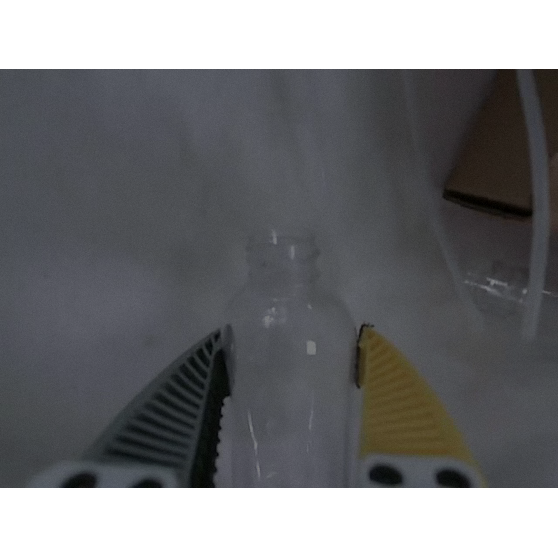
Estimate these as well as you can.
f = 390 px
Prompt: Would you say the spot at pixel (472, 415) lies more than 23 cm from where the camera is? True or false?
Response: false

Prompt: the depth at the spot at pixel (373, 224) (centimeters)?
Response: 15.1

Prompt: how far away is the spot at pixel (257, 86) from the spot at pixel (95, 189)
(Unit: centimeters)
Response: 6.9

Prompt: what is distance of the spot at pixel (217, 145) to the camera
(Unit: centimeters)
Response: 14.2

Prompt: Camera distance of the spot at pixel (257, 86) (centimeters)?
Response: 13.8

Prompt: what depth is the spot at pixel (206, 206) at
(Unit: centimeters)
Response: 14.7

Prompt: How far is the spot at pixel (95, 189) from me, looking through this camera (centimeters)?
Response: 14.4

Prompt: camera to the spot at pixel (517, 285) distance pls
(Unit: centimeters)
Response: 15.9

